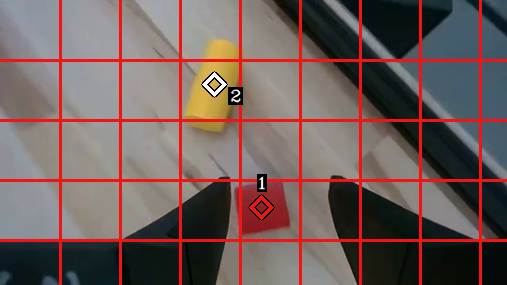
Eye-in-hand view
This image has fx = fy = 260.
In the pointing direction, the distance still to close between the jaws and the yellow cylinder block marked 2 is 7.2 cm.
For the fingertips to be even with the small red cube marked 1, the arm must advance 3.3 cm.
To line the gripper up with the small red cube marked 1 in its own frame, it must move 3.3 cm down.
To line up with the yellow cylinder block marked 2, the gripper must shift left.
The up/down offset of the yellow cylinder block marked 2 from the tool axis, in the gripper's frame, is 3.4 cm up.
